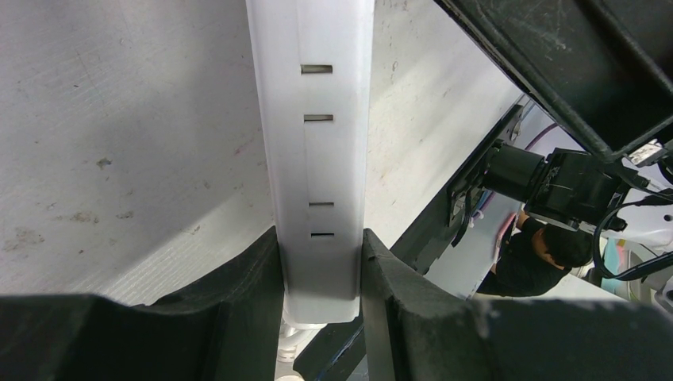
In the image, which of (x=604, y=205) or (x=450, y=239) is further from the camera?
(x=450, y=239)

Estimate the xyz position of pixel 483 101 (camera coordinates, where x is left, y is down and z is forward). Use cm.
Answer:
(-15.9, -10.0, 36.4)

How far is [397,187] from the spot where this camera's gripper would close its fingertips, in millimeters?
156

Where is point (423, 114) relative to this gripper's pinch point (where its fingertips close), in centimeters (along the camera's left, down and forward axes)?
(-7.6, -8.1, 12.5)

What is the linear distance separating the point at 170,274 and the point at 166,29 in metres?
0.101

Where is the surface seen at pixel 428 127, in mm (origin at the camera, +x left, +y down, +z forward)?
(-80, -57, 291)

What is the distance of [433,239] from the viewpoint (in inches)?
16.61

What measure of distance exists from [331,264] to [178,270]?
0.255 ft

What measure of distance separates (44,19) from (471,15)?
0.379 ft

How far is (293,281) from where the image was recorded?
0.129 m

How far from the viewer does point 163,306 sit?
0.064m

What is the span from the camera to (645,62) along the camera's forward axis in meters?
0.096

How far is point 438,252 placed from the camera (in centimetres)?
46.0

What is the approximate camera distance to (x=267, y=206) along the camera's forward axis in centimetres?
18.4

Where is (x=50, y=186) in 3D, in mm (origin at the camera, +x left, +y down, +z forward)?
(90, -3, 107)

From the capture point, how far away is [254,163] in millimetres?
165

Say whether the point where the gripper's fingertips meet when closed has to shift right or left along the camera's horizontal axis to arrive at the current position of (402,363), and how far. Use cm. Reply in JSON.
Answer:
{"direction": "right", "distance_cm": 1.7}

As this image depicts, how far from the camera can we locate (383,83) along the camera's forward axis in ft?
0.717

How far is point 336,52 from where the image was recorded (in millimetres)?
85

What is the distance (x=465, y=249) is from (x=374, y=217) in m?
0.362

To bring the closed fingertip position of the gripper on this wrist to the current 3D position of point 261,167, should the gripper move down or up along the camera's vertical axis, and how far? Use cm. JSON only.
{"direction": "up", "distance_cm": 3.1}

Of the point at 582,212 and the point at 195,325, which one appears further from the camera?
the point at 582,212

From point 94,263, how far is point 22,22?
0.265ft

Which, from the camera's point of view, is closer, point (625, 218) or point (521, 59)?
point (521, 59)

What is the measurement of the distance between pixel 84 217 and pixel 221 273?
0.206 ft

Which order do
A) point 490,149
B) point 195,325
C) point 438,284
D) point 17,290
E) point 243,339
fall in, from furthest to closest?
point 438,284 → point 490,149 → point 17,290 → point 243,339 → point 195,325

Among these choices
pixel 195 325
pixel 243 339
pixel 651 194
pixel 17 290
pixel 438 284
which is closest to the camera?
pixel 195 325
